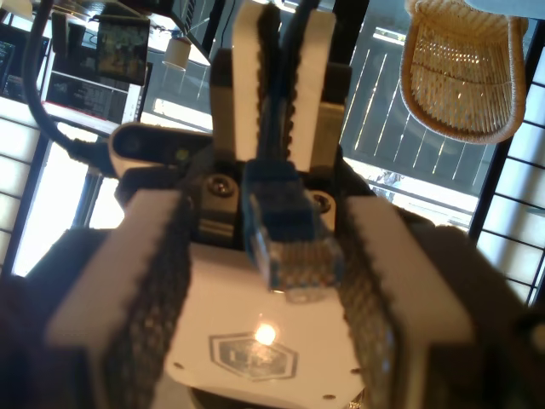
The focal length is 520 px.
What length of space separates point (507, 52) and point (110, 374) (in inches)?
85.90

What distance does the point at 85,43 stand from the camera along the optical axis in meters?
1.89

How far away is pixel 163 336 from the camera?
0.10 metres

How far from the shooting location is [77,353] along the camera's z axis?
0.219 feet

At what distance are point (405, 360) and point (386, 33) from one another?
2.97 meters

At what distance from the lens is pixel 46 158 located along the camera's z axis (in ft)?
7.93

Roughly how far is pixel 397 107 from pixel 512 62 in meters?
1.01

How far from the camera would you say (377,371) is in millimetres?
73

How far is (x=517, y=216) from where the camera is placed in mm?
2208

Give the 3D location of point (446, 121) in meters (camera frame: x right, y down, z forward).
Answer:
(0.730, -0.358, 2.162)

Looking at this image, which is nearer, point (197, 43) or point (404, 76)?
point (197, 43)

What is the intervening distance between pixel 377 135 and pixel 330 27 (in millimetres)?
2821

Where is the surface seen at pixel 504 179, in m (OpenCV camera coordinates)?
(0.990, -0.121, 2.212)

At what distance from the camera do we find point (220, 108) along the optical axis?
0.15 metres

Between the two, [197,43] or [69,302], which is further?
[197,43]

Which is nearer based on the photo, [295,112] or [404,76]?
[295,112]

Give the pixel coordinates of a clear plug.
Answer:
(294, 247)

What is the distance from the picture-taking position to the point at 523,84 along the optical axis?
1.84m
